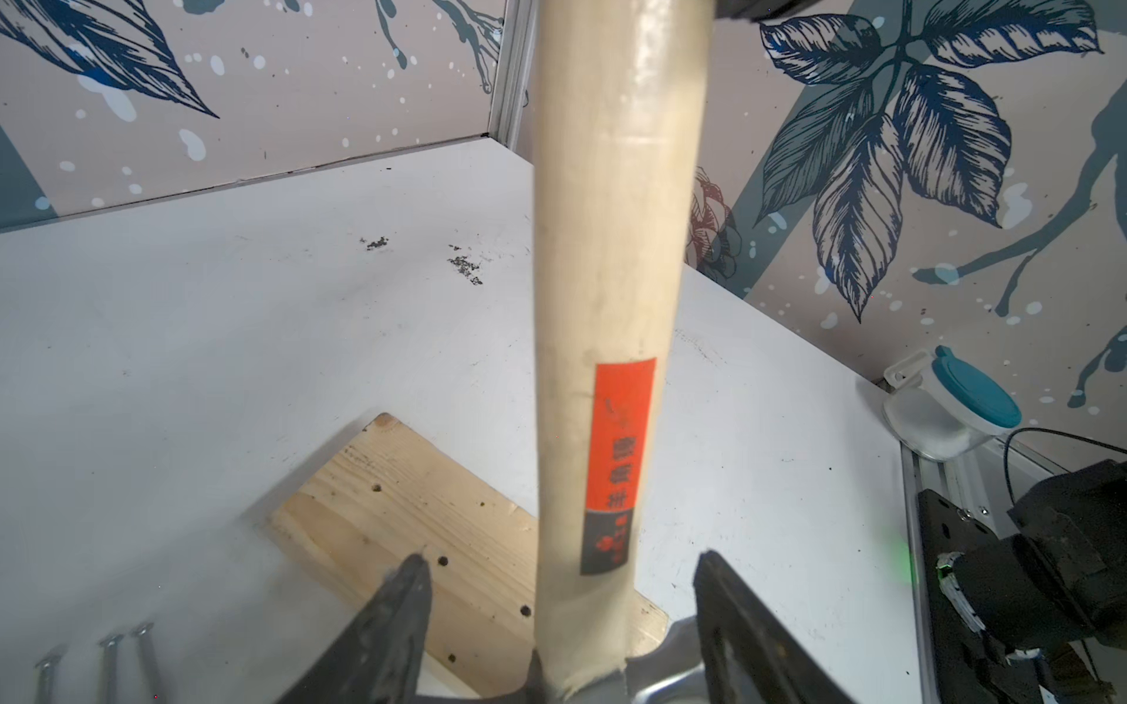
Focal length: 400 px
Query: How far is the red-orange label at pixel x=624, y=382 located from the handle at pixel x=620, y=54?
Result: about 5.6 cm
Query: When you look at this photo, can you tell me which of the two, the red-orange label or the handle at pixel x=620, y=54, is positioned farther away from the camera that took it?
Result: the red-orange label
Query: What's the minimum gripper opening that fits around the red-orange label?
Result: about 1.3 cm
